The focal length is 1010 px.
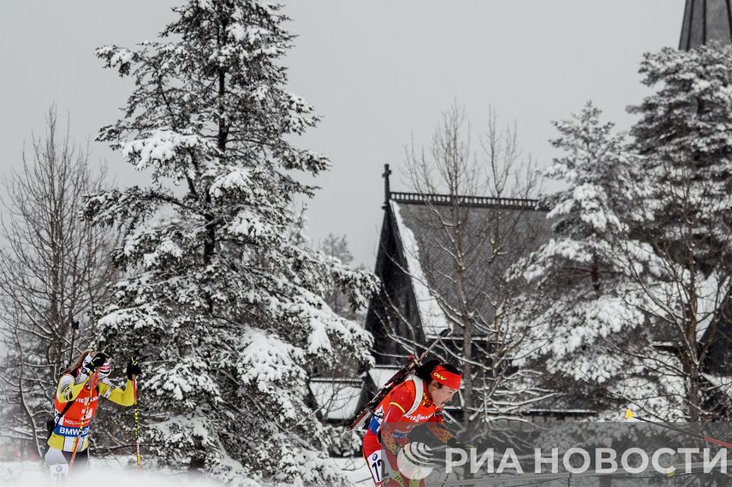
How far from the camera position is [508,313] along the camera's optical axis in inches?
907

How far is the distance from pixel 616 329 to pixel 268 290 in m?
8.34

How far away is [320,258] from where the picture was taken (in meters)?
18.8

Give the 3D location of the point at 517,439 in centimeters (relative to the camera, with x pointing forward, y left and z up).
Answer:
(2087, -313, -404)

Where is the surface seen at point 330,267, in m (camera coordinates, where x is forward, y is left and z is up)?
(18.88, 0.66, -0.45)

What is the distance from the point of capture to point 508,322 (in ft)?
77.4

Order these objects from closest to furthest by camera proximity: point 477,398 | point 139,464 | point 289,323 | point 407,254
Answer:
point 139,464 → point 289,323 → point 477,398 → point 407,254

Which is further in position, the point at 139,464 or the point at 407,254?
the point at 407,254

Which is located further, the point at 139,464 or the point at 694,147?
the point at 694,147

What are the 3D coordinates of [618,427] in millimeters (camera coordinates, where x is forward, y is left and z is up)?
(19123, -4787, -3485)

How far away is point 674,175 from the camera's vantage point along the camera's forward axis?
25.3 metres

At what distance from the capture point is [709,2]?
4608 centimetres

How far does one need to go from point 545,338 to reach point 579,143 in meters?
5.02

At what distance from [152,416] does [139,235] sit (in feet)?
10.4

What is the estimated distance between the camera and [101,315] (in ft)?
58.7

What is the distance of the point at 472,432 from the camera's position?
2033 cm

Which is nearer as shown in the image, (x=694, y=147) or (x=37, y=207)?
(x=37, y=207)

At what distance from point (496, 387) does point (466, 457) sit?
7.20 meters

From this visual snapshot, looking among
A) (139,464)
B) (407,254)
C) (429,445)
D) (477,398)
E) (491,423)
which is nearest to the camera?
(429,445)

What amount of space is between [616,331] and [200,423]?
10.2m

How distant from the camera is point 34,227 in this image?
24.4 metres

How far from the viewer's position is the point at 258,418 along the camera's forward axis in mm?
17818

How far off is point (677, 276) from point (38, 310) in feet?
47.8
